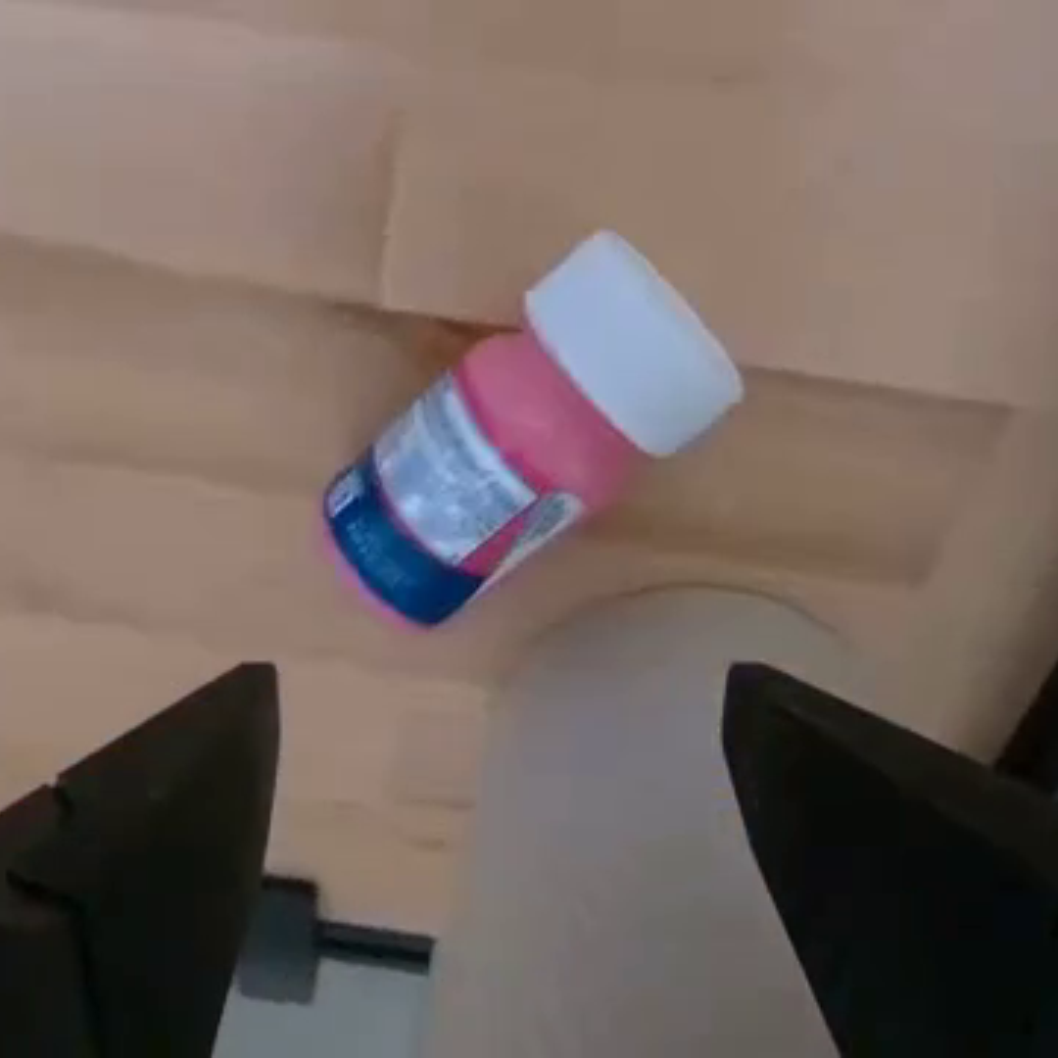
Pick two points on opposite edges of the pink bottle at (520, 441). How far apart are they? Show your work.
Actual size ≈ 3.5 cm
Edge pixels: (452, 367), (587, 515)
Apparent size = sqrt((587 - 452)^2 + (515 - 367)^2) = 200 px
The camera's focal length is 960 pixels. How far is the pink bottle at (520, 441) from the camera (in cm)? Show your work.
Distance = focal length * actual size / apparent size = 960 * 3.5 / 200 = 16.8 cm
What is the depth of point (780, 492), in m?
0.204
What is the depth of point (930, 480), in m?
0.200
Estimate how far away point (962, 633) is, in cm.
22.0
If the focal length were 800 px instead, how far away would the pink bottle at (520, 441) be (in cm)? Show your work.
Distance = focal length * actual size / apparent size = 800 * 3.5 / 200 = 14.0 cm
